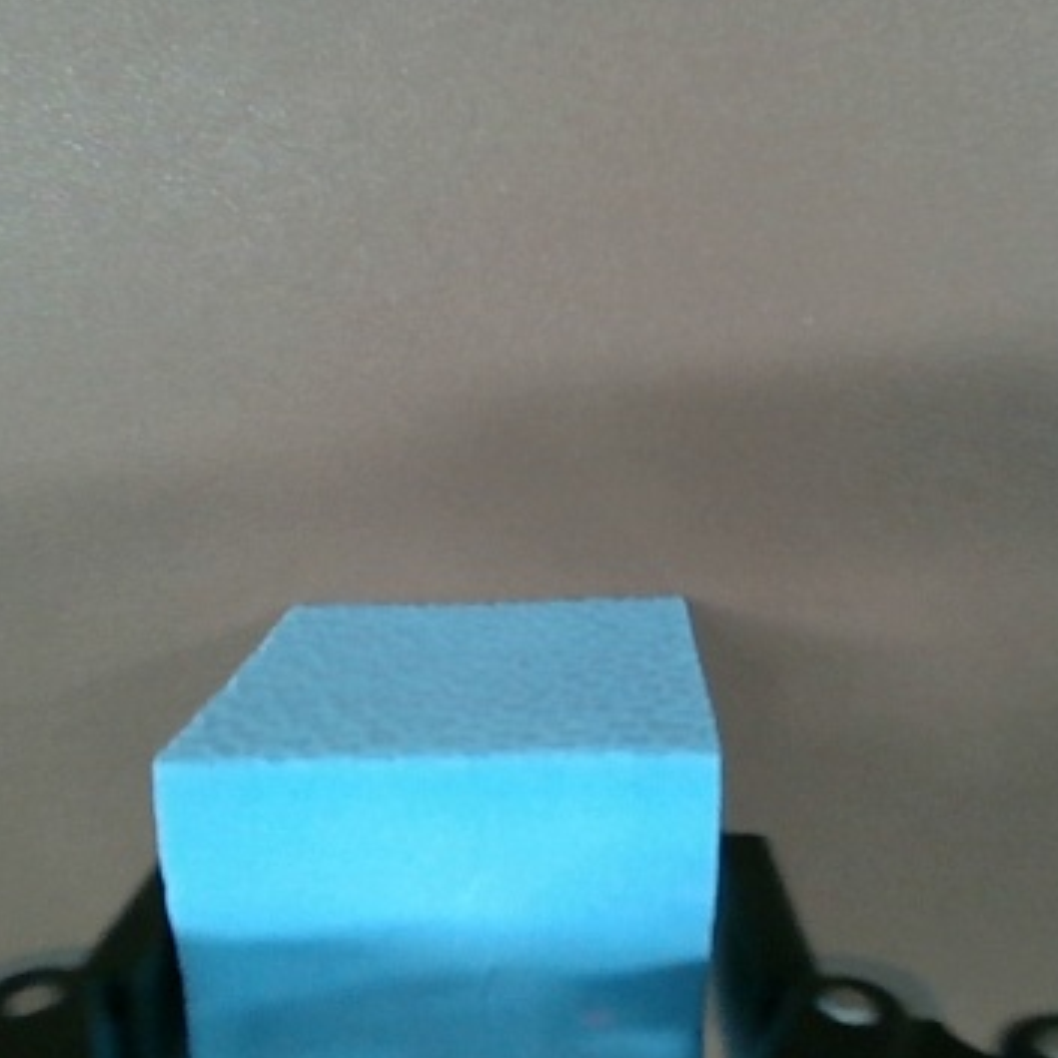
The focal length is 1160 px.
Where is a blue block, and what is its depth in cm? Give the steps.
Position in the image: (442, 810)
Opposite edges: (166, 888), (714, 888)
Apparent span = 714 - 166 = 548 px
Physical span ≈ 5.7 cm
Distance = focal length × physical span / apparent span = 1160 × 5.7 / 548 = 12.1 cm
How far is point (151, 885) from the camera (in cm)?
13.6
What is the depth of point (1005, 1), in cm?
15.8
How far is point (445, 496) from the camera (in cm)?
17.1
